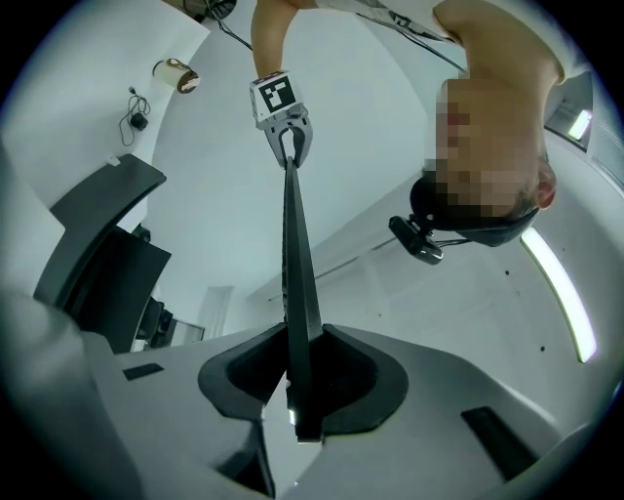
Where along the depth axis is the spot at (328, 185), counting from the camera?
That's 139.3 cm.

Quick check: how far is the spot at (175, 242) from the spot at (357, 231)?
The distance is about 267.0 cm.

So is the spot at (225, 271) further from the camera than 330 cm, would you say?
no

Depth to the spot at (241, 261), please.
Estimated at 222.9 cm.

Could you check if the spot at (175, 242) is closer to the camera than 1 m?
no

